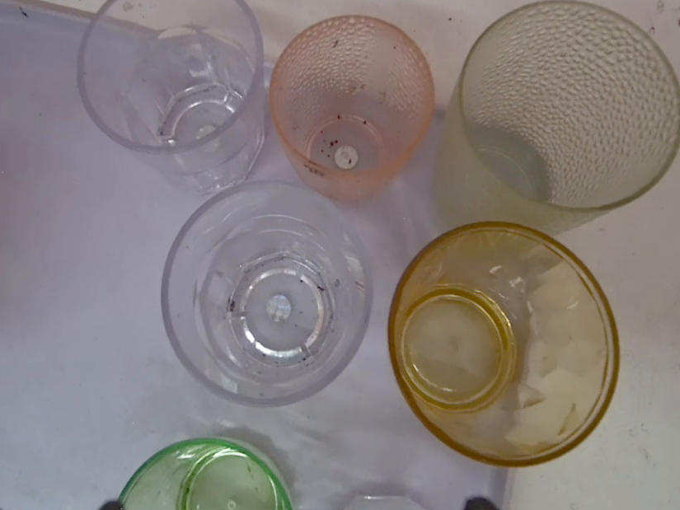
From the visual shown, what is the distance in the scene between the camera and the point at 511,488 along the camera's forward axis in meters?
0.292

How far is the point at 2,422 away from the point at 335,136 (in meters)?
0.233

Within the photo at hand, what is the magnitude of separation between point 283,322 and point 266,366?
0.076 feet

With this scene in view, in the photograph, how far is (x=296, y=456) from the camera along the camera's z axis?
290 mm

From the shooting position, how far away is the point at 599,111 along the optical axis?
24.5cm

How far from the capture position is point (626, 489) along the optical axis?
297mm

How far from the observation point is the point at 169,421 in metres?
0.290

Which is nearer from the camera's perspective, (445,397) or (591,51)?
(591,51)

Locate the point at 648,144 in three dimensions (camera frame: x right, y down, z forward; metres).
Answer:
(0.114, -0.040, 0.219)

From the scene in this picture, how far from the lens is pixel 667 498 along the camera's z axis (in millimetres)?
297

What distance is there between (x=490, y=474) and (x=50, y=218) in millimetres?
272

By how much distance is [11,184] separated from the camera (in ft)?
1.018

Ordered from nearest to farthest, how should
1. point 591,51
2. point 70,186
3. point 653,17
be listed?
1. point 591,51
2. point 70,186
3. point 653,17

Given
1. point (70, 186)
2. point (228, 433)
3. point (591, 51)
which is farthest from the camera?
point (70, 186)

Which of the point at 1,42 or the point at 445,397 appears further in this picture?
the point at 1,42

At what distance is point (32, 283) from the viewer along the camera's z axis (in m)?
0.300

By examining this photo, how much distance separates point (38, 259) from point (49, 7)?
0.155 m

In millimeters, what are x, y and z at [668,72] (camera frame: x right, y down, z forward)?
(117, -63, 210)

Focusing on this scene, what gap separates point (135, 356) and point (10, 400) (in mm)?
71

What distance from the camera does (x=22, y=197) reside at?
1.014ft

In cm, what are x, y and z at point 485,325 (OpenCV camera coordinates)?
(7.3, 3.3, 30.2)

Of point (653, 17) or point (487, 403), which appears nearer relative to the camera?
point (487, 403)

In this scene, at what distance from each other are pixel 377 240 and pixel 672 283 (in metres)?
0.158
